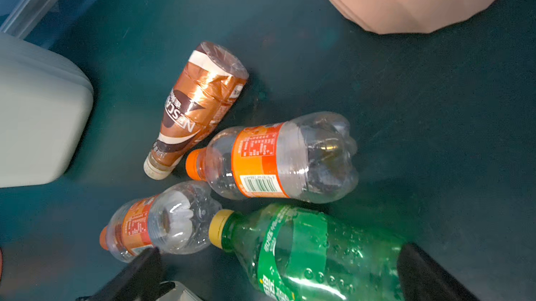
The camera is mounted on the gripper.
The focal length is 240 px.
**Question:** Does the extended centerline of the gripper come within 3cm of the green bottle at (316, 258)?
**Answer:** No

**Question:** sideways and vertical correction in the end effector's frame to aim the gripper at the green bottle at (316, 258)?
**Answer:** 3.1cm right, 5.1cm down.

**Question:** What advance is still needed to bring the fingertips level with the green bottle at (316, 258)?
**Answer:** About 3.7cm.

